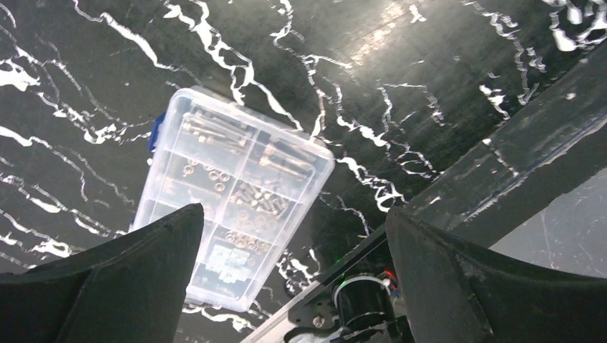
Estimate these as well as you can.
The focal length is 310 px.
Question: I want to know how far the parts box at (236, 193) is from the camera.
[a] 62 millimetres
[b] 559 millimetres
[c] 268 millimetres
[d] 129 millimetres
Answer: [c] 268 millimetres

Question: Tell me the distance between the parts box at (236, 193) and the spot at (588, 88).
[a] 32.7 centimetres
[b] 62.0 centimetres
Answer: [a] 32.7 centimetres

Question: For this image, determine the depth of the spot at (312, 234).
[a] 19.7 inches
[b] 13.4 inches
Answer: [b] 13.4 inches

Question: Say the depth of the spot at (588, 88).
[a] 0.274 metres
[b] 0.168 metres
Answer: [a] 0.274 metres

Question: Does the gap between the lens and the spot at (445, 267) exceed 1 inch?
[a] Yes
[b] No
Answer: [a] Yes

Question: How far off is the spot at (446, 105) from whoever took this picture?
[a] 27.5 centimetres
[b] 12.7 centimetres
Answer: [a] 27.5 centimetres

